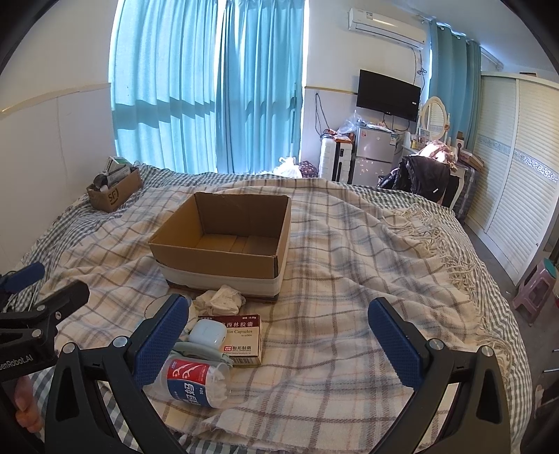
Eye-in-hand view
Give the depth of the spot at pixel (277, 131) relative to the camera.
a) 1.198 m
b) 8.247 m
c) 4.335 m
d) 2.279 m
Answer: d
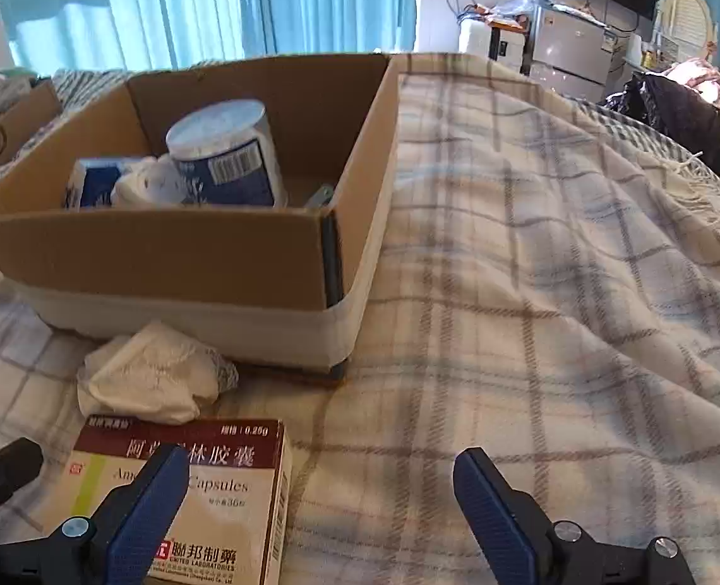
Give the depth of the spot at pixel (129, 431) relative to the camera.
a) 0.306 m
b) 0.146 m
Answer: b
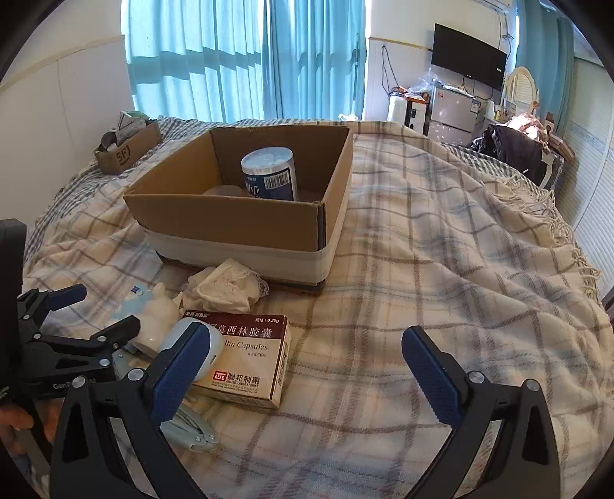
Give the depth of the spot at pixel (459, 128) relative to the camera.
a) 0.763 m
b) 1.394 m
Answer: b
